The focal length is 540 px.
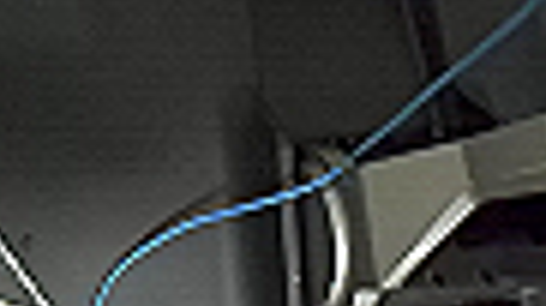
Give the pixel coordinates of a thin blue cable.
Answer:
[231, 213]

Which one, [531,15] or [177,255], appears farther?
[531,15]

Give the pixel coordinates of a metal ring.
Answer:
(327, 231)

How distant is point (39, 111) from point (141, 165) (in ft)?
0.275

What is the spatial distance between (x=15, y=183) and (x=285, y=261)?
0.648ft

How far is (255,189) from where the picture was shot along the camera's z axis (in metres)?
0.415

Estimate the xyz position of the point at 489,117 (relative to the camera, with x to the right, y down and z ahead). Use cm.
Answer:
(19.5, -3.4, 50.7)

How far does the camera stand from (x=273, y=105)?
471 mm

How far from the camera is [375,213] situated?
36.0cm

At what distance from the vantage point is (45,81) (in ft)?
1.277

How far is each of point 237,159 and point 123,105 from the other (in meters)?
0.096

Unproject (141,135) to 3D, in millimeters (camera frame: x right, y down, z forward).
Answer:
(-99, -14, 403)

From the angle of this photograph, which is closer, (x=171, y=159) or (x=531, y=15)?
(x=171, y=159)

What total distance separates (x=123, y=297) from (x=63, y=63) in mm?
176

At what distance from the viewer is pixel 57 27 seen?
0.396 meters

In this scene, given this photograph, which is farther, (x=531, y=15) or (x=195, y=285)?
(x=531, y=15)

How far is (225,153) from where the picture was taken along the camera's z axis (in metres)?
0.417

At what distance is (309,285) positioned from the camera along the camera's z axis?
0.384m

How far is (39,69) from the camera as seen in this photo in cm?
38.9
